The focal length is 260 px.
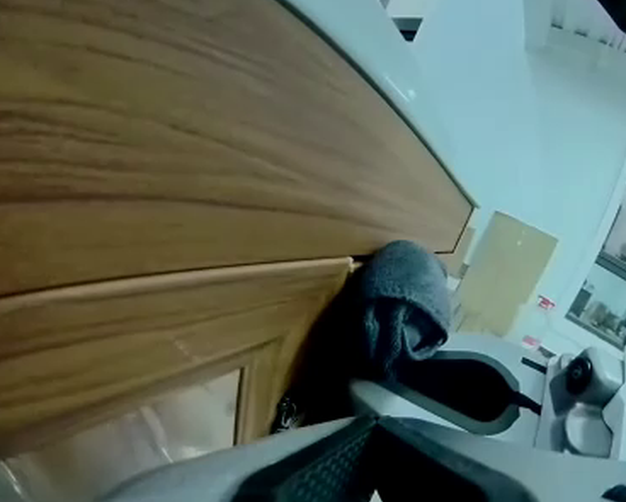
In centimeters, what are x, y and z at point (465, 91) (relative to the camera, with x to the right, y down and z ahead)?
(139.1, -164.6, 208.4)

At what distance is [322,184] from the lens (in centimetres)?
9.3

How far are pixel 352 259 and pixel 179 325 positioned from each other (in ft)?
0.282

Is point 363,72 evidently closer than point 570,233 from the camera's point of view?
Yes

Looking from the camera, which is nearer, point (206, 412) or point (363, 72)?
point (363, 72)

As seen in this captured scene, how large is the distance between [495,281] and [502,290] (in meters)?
0.100

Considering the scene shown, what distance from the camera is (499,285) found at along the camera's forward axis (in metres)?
1.867

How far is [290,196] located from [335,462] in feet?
0.294

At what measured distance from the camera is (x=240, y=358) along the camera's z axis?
0.101m

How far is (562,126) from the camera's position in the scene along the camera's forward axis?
1.525 metres

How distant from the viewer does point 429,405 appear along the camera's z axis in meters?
0.096

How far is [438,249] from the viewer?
0.867 ft

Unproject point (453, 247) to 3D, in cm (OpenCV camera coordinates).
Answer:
(19.6, -0.9, 32.9)

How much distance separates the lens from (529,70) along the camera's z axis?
5.465ft

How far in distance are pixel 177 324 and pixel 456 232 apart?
32.5 cm

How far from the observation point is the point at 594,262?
1.485 m

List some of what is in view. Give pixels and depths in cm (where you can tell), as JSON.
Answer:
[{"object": "door panel", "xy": [85, 201]}, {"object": "cloth", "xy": [398, 307], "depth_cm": 10.9}]

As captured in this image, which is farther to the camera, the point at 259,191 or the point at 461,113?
the point at 461,113
